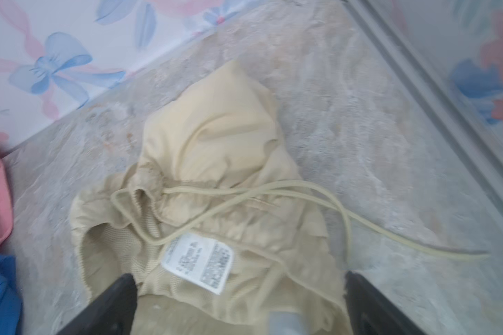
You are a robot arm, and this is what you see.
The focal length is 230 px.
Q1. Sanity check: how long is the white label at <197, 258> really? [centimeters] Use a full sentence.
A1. At full length, the white label at <197, 258> measures close to 6.1 cm.

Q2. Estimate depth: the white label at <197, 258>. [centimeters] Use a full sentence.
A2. In camera coordinates, the white label at <197, 258> has a depth of 21.5 cm.

